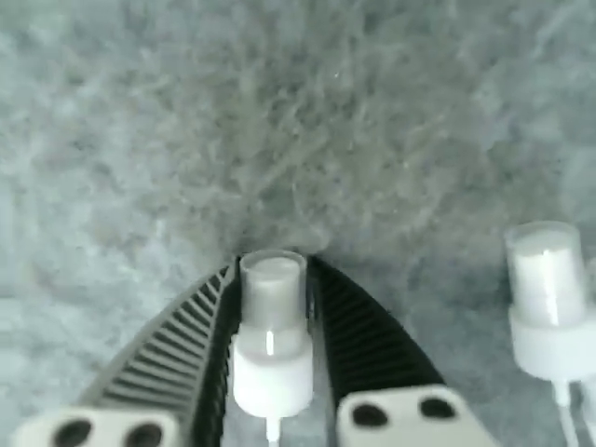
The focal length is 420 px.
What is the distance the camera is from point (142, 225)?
0.372ft

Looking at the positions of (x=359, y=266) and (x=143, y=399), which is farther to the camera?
(x=359, y=266)

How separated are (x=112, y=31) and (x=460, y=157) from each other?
8.8 centimetres

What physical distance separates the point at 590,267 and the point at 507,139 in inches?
1.83

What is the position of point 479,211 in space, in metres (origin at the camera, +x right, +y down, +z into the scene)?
(0.048, -0.004, 0.111)

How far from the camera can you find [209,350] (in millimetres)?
93

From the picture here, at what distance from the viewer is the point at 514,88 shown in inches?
3.93

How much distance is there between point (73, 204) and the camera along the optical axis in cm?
11.1

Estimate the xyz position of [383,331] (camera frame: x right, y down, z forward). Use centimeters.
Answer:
(2.0, 2.5, 9.8)

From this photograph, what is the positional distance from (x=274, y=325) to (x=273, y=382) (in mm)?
17

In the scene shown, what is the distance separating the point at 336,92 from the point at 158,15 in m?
0.044

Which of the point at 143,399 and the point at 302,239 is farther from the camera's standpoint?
the point at 302,239

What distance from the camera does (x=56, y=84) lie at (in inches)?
3.93

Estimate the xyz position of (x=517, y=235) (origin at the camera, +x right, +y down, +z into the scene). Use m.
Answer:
(0.059, 0.002, 0.113)

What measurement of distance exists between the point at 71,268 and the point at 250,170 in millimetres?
59

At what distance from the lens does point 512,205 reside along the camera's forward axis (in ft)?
0.364

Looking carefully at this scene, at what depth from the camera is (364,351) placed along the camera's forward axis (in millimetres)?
92

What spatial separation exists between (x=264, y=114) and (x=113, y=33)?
0.125 feet

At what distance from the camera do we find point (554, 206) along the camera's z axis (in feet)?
0.364

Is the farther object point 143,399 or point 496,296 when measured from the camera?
point 496,296

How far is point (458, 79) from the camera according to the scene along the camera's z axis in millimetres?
99
